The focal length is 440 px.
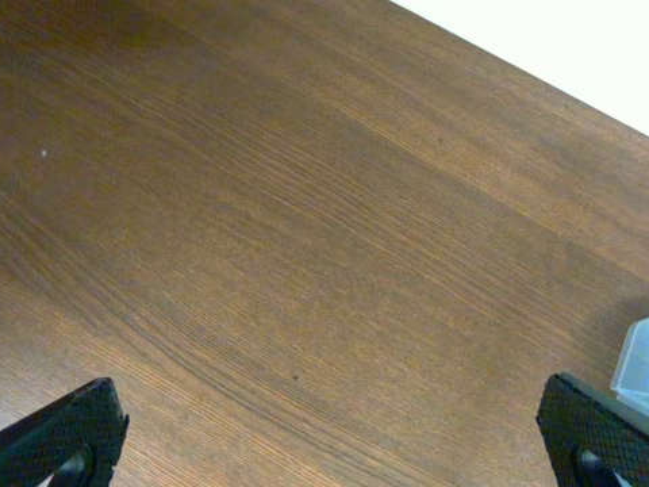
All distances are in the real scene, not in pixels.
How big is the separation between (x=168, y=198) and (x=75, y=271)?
97 mm

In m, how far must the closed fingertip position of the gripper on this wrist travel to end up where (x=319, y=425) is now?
0.276

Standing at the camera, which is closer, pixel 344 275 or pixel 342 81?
pixel 344 275

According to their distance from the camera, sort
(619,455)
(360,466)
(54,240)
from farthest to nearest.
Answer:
(54,240) → (360,466) → (619,455)

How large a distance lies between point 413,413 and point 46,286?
1.044ft

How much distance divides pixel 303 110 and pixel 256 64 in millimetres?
68

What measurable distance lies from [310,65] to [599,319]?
1.181ft

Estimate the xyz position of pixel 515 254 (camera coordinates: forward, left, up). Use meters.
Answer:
(0.394, -0.174, -0.010)

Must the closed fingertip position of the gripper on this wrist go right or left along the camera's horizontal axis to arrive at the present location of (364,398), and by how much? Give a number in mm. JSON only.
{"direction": "right", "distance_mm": 31}

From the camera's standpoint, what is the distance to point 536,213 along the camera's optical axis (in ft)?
1.330

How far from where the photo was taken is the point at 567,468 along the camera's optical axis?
85 mm

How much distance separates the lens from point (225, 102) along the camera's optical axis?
41.9 cm

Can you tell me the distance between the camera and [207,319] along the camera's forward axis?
14.38 inches

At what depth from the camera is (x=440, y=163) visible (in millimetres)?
414

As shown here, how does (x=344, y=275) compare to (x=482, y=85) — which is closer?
(x=344, y=275)

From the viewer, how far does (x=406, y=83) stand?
43.5 centimetres

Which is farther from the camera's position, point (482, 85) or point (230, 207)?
point (482, 85)

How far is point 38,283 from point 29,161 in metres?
0.112

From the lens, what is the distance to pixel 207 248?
0.381m

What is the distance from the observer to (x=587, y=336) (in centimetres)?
37.7

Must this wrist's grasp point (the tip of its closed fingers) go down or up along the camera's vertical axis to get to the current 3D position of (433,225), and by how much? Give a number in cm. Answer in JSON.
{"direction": "up", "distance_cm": 5.1}

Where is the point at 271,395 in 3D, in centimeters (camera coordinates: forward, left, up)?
(35.2, 4.2, -12.2)

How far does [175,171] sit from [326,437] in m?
0.263

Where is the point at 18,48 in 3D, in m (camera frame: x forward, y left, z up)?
(0.423, 0.292, 0.186)

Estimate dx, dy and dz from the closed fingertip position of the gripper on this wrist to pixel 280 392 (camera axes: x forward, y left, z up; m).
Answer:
(0.258, 0.037, -0.086)

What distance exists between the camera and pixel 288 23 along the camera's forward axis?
17.56 inches

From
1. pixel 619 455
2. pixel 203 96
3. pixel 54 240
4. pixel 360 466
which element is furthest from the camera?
pixel 203 96
